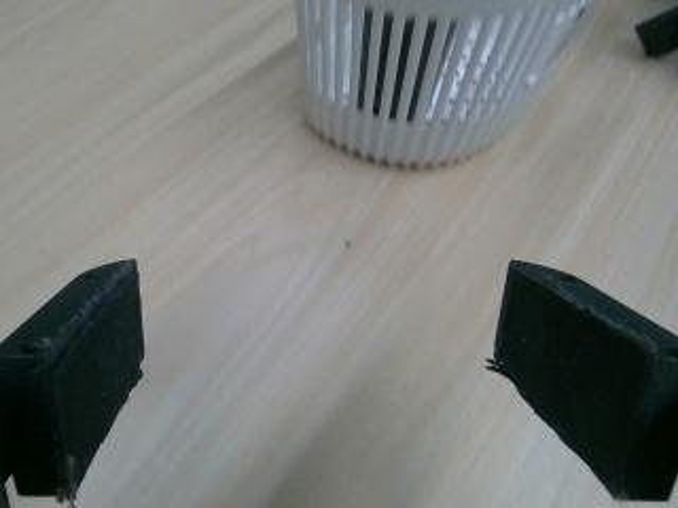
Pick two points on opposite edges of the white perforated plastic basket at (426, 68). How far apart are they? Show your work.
Real size: about 11.0 cm
Edges: (306, 82), (543, 82)
Apparent size = 543 - 306 = 237 px
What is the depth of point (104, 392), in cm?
7.9
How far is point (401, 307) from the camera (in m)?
0.20
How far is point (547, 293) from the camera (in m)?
0.08
